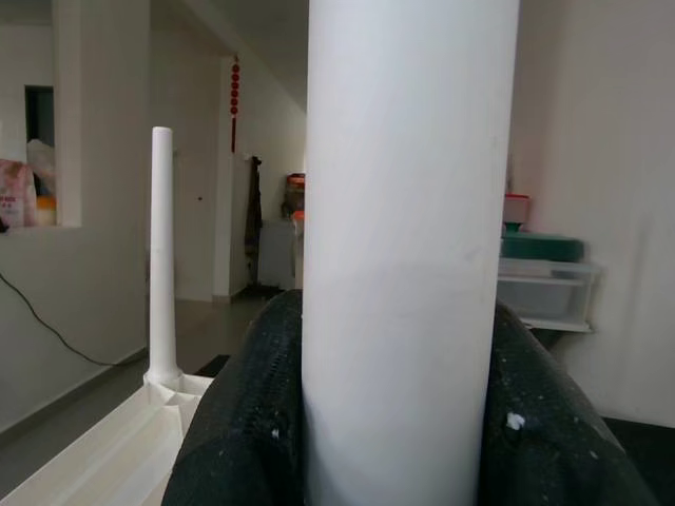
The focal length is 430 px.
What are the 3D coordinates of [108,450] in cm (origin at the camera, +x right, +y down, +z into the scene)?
(-23.5, 20.4, 43.6)

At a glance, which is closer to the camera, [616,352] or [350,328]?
[350,328]

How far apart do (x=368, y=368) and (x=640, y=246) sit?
95.6 centimetres

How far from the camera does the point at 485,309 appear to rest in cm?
6.2

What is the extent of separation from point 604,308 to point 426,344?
0.993 metres

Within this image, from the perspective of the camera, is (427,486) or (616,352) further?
(616,352)

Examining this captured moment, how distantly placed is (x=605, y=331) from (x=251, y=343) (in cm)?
100.2

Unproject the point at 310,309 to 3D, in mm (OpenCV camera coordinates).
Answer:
(-4, 9, 66)

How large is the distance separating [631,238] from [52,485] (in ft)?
3.179

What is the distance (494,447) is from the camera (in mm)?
62

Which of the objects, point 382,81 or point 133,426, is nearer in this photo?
point 382,81

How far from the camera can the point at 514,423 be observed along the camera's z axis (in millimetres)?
59

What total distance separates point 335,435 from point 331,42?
0.057 meters

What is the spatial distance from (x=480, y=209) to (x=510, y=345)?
0.080 ft

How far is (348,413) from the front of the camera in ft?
0.201

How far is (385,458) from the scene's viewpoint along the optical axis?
0.061 m

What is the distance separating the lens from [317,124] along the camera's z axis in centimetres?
6.4

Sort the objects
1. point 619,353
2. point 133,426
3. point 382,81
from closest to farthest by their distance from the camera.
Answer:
point 382,81, point 133,426, point 619,353

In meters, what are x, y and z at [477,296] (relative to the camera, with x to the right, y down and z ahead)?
(0.020, 0.007, 0.061)

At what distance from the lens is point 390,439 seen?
6.1 cm

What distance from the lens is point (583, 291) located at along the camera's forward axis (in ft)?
2.972

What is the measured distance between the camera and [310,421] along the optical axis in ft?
0.212

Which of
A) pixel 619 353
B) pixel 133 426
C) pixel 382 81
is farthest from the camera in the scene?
pixel 619 353
